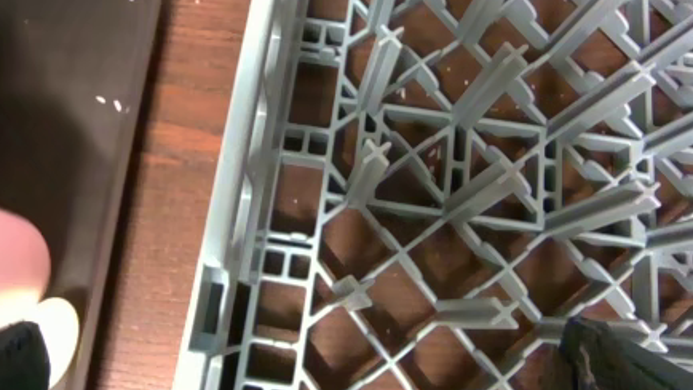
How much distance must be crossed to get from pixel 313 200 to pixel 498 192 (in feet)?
0.317

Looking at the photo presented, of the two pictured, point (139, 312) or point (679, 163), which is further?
point (679, 163)

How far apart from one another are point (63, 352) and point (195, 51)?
0.184m

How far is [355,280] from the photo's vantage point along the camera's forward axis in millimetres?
268

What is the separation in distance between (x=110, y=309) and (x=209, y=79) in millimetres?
143

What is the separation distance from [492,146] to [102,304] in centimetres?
22.6

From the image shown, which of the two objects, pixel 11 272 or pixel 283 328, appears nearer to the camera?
pixel 11 272

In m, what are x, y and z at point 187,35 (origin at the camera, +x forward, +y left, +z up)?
(0.309, 0.099, 0.099)

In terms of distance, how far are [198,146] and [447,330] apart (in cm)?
17.0

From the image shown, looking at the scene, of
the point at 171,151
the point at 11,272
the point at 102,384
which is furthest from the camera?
the point at 171,151

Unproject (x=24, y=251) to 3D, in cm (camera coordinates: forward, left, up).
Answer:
(24.0, 15.8, -2.8)

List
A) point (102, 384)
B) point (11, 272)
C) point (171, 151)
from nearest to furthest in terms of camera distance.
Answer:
point (11, 272) < point (102, 384) < point (171, 151)

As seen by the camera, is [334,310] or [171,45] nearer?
[334,310]

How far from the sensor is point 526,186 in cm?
28.6

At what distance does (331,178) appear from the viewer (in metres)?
0.284

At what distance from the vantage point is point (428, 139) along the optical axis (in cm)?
28.7

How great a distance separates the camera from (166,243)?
0.916ft

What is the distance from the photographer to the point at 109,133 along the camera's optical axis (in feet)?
0.948

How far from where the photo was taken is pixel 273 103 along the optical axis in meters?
0.241

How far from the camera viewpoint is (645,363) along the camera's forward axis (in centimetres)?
7.9

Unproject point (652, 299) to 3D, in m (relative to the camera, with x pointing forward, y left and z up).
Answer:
(0.280, -0.154, -0.053)

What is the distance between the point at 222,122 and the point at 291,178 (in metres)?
0.054

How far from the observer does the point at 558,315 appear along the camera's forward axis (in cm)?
28.0
